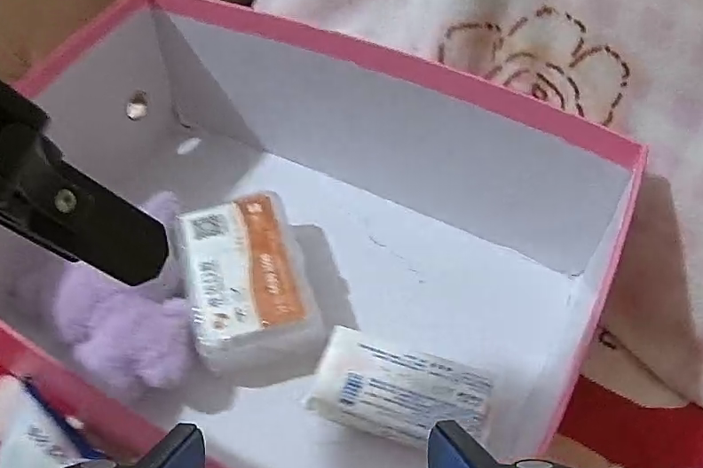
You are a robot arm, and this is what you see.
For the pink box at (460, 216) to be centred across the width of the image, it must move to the left.
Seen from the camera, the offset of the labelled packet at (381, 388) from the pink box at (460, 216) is 0.051 metres to the left, 0.085 metres down and 0.065 metres back.
